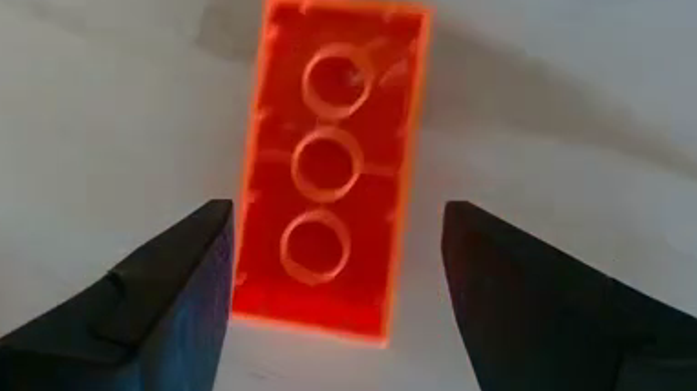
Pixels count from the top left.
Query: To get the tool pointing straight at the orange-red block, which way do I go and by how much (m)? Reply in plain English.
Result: Jog 0.003 metres left and 0.008 metres up.
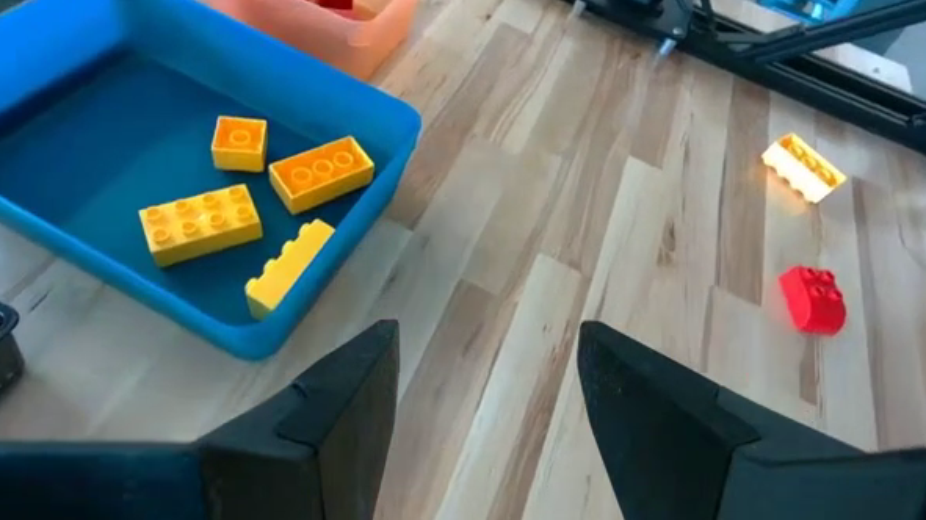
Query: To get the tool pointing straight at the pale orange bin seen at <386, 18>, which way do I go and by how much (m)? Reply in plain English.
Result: Jog 0.062 metres left and 0.097 metres up.
